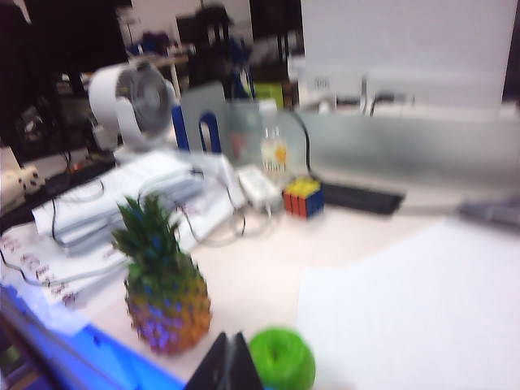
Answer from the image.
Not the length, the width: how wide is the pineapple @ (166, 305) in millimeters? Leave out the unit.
87
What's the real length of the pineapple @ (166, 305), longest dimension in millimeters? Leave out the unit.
207
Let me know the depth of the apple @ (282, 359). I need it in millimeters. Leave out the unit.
375
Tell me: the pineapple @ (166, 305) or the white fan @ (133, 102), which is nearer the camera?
pineapple
